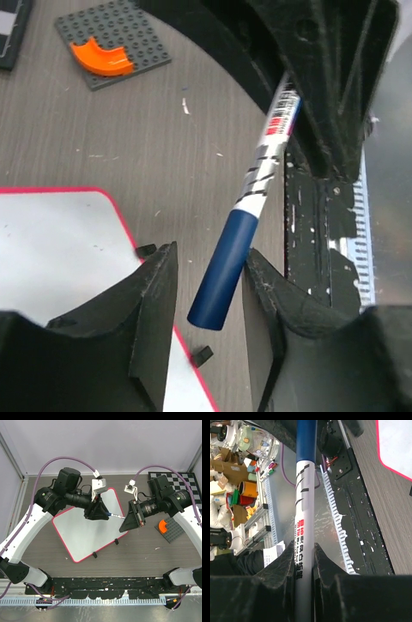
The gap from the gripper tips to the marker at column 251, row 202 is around 3.0 cm.
